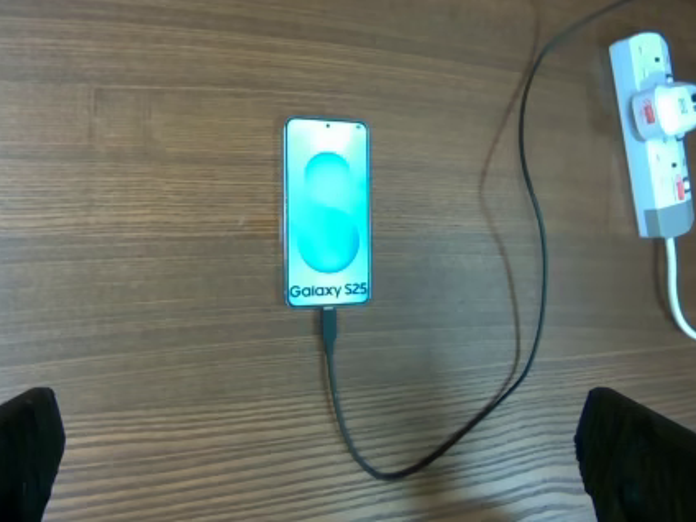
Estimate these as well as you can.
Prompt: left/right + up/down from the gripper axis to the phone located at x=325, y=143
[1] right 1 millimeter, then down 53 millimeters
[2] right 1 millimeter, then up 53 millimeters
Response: 1

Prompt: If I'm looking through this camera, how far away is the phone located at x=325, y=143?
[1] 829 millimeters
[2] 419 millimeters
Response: 2

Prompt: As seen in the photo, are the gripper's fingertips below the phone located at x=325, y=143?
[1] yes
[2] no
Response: 1

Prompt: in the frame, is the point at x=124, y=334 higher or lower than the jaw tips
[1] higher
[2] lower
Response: 1

